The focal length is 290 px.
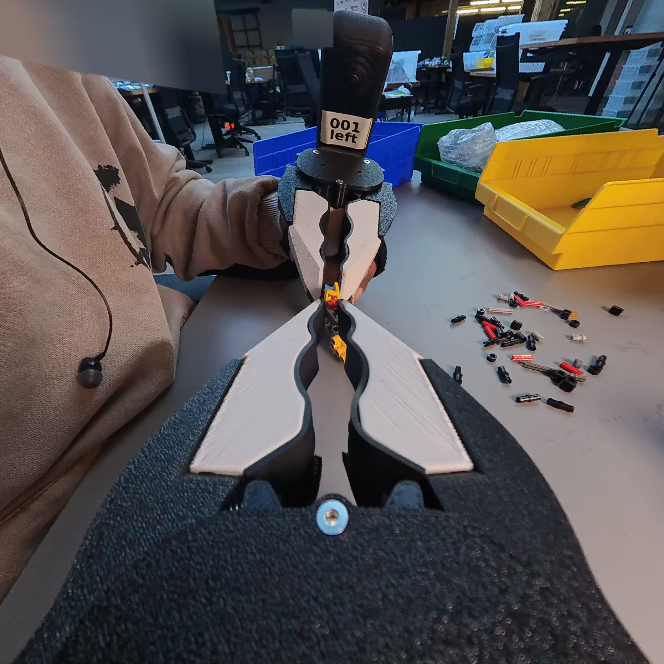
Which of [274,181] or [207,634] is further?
[274,181]

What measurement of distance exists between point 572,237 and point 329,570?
0.40 meters

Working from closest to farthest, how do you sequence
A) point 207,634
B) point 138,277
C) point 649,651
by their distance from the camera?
point 207,634 → point 649,651 → point 138,277

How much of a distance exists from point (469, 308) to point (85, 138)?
378mm

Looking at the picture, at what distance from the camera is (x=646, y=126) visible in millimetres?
3767

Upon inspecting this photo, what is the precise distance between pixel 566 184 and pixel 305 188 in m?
0.48

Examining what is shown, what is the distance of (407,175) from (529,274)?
0.39 meters

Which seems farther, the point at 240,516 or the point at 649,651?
the point at 649,651

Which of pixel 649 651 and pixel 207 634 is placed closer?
pixel 207 634

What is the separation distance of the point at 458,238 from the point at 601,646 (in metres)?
0.45

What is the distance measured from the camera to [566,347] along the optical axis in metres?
0.26

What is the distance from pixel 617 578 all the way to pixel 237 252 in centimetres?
40.1

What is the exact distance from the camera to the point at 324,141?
0.24 meters

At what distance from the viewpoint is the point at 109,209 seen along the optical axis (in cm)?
22.5

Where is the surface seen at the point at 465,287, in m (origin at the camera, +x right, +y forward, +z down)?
(0.156, 0.332, -0.053)

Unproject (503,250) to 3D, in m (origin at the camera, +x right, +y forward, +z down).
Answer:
(0.236, 0.389, -0.112)

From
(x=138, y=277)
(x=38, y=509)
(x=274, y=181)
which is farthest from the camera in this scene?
(x=274, y=181)

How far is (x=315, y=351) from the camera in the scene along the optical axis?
0.10m

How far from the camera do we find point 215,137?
4144 millimetres

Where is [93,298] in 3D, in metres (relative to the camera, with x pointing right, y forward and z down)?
(-0.165, 0.202, -0.023)

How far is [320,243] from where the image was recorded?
18.8cm

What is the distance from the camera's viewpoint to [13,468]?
0.16 meters

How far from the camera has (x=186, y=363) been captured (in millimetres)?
269
